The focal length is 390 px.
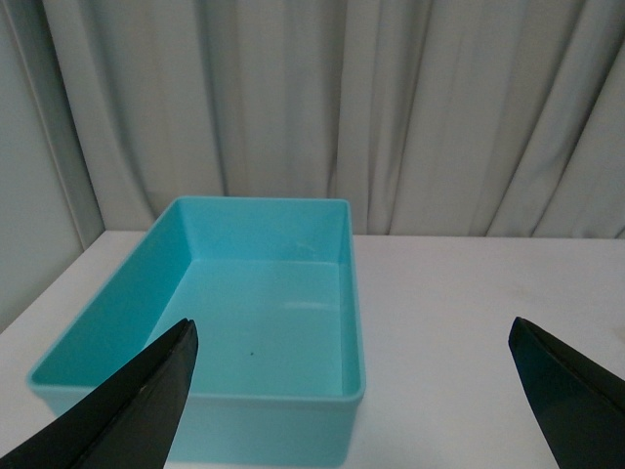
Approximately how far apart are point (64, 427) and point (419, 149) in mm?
504

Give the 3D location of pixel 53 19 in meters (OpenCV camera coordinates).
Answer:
(-0.299, -0.255, 0.446)

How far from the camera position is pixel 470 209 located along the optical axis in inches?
22.24

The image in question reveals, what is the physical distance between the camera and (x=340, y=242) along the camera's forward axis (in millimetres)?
543

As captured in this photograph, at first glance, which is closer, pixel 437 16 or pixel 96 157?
pixel 437 16

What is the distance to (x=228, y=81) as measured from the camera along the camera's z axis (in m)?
0.488

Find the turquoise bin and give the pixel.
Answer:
[265,230]

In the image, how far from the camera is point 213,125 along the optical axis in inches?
19.83

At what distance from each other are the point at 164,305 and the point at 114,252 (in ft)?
0.601

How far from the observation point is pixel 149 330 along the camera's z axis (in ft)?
1.412

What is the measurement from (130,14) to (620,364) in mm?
682

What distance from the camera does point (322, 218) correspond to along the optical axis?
1.718ft

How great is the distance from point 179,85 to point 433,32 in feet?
1.002

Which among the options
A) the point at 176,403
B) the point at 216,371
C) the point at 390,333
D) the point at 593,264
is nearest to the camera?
the point at 176,403

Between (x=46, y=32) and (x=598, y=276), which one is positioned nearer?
(x=46, y=32)

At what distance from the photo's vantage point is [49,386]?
26.1cm

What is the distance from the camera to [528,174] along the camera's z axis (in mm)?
531

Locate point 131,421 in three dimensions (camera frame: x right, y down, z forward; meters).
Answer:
(-0.033, 0.033, 0.071)
